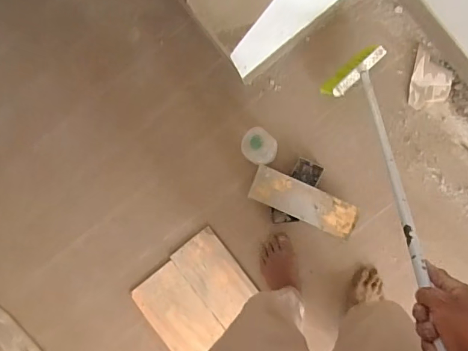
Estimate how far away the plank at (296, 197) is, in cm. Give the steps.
Opposite edges: (253, 179), (355, 224)
True size ≈ 28.7 cm
Size in pixels = √((355 - 253)² + (224 - 179)²) = 111 px
Focal length ≈ 420 px
Distance = focal length × true size / size in pixels = 420 × 28.7 / 111 = 108.6 cm
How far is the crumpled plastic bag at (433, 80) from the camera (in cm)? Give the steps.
Opposite edges: (426, 49), (413, 108)
True size ≈ 15.3 cm
Size in pixels = √((426 - 413)² + (108 - 49)²) = 60 px
Distance = focal length × true size / size in pixels = 420 × 15.3 / 60 = 107.1 cm
